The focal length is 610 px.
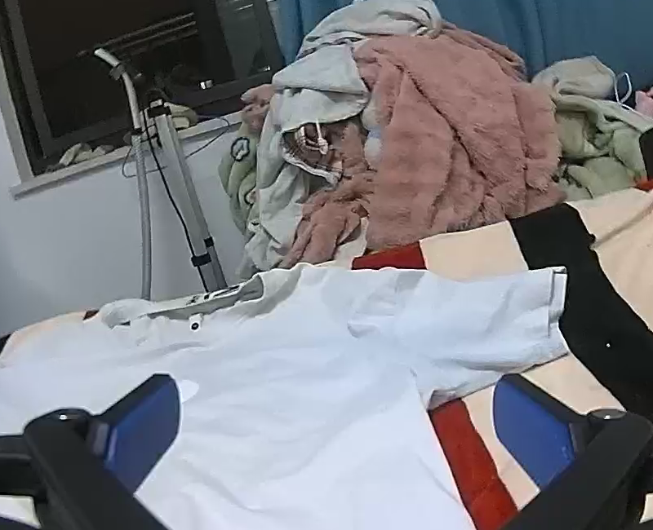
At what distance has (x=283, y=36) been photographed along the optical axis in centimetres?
170.2

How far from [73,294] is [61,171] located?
0.419m

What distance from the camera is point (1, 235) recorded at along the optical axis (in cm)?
189.4

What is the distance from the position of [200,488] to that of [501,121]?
1.069m

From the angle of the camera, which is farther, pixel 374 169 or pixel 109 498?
pixel 374 169

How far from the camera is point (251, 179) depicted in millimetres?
1571

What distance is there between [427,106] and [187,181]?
2.224 feet

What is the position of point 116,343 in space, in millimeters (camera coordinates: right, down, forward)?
(-251, 95, 691)

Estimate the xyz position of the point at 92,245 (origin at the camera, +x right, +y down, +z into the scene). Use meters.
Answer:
(-0.775, -0.059, 1.904)

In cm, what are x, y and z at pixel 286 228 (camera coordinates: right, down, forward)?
(-9.2, -8.4, 140.0)

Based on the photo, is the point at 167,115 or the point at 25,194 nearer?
the point at 167,115

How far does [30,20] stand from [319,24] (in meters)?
1.075

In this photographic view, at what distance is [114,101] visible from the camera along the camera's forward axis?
192.3cm

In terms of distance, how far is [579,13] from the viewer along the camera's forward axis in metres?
1.693

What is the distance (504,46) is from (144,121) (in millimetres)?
1072

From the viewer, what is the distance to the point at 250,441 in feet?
1.486

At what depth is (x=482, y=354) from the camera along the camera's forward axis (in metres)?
0.511

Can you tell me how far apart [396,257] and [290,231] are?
659 millimetres

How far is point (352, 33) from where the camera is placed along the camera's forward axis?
1421 mm

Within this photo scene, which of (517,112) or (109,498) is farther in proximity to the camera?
(517,112)

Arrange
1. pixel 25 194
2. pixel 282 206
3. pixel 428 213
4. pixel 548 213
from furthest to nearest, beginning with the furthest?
pixel 25 194
pixel 282 206
pixel 428 213
pixel 548 213

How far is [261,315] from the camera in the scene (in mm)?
690

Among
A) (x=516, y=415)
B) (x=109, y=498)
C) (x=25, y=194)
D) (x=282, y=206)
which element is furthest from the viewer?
(x=25, y=194)
